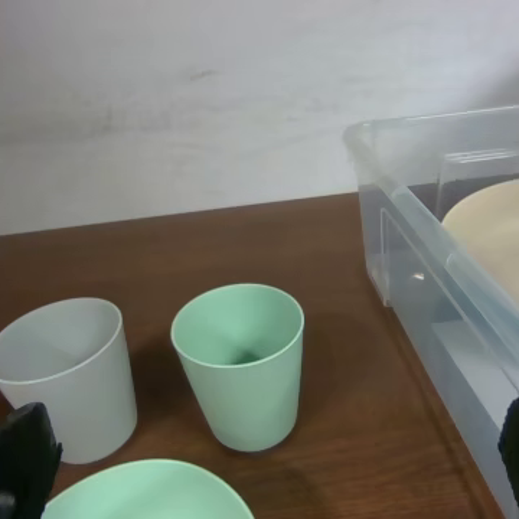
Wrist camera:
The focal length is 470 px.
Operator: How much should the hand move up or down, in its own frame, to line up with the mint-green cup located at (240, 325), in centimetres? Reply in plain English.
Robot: For the arm to point straight at the mint-green cup located at (240, 325), its up/down shift in gripper coordinates is 10 cm down.
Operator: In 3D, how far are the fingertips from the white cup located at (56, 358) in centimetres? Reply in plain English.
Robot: Something like 27 cm.
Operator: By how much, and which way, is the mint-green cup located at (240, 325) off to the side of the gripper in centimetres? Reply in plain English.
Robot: For the mint-green cup located at (240, 325): 3 cm left.
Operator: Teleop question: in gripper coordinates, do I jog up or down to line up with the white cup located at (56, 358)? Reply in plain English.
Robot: To aim directly at the white cup located at (56, 358), the end effector must shift, in its own frame, down.
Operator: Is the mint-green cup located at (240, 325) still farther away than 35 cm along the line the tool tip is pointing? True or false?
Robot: False.
